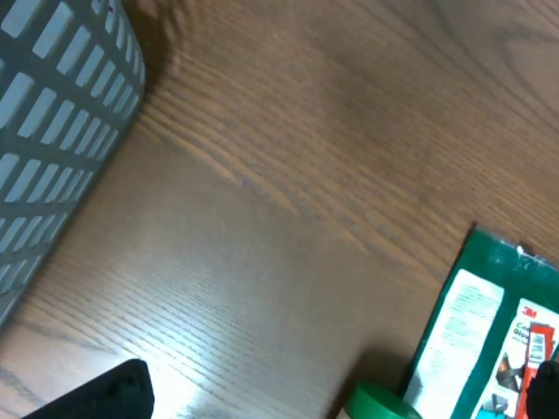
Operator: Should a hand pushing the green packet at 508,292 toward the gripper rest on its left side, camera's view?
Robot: No.
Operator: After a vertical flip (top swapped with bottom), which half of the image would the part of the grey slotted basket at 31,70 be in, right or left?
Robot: Left.
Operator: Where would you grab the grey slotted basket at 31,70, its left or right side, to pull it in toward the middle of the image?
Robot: Right.
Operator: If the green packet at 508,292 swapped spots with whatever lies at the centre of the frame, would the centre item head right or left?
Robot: Right.
